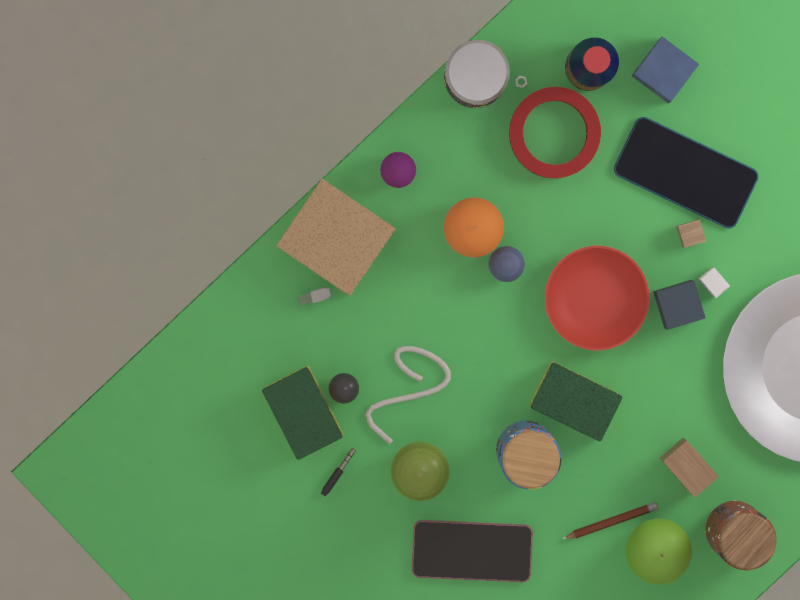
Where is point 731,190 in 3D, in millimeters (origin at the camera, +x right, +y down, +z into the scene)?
(392, -130, 3292)

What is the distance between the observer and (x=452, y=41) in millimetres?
4229

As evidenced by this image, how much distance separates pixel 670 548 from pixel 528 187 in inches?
18.00

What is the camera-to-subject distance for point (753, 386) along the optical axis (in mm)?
3296

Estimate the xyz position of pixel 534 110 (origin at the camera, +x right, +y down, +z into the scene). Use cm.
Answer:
(16.0, -22.5, 329.8)

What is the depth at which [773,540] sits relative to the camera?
3.17m

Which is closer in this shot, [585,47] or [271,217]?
[585,47]

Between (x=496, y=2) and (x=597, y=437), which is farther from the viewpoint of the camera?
(x=496, y=2)

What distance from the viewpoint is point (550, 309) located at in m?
3.28

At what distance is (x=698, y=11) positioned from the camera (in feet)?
10.81

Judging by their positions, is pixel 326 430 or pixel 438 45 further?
pixel 438 45

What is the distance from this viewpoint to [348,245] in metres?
3.26

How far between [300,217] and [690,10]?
0.52 meters

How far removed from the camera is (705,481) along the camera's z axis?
3.26 m

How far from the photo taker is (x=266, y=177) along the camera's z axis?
4235mm

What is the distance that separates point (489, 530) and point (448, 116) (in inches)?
19.44

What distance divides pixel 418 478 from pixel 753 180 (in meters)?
0.53
